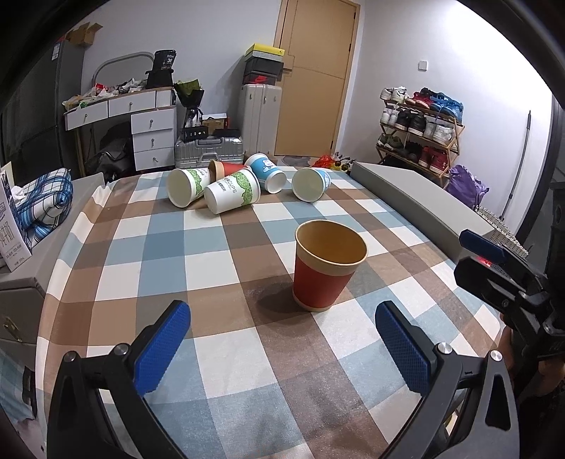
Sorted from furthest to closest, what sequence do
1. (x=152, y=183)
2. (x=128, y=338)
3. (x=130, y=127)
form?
(x=130, y=127) → (x=152, y=183) → (x=128, y=338)

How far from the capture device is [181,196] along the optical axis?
359 mm

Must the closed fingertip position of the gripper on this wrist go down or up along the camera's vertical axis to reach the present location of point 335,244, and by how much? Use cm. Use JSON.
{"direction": "up", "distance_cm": 3.2}

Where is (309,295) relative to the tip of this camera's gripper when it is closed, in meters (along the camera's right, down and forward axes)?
(0.027, 0.020, 0.085)

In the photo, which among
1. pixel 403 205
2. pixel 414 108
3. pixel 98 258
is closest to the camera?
pixel 98 258

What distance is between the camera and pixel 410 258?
0.341 m

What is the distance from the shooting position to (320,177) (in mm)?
419

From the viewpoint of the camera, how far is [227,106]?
1725 millimetres

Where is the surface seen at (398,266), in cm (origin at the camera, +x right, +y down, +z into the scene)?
(18.9, 4.1, 31.8)

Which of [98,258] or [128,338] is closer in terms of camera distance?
[128,338]

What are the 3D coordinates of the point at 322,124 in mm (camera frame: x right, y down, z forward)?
(449, -1313, 2162)

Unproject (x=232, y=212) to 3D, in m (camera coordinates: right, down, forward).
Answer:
(-0.089, -0.052, 0.379)

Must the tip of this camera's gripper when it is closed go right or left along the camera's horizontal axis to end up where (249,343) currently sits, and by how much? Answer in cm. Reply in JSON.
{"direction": "left", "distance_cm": 3.2}

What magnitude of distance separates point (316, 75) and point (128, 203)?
227.6 cm

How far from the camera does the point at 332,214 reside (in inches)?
16.68

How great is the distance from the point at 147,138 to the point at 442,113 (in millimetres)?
2046

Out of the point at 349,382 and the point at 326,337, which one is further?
the point at 326,337

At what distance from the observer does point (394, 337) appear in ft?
0.275

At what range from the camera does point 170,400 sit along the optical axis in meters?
0.128

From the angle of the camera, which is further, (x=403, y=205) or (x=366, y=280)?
(x=403, y=205)

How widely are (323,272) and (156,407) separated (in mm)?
193

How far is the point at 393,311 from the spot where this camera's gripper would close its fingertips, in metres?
0.066

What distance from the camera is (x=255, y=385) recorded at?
15.8cm

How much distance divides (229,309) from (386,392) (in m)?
0.187

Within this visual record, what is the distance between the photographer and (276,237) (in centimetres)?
33.6

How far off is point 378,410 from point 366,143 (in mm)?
2357

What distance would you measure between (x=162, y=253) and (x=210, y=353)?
0.531 feet
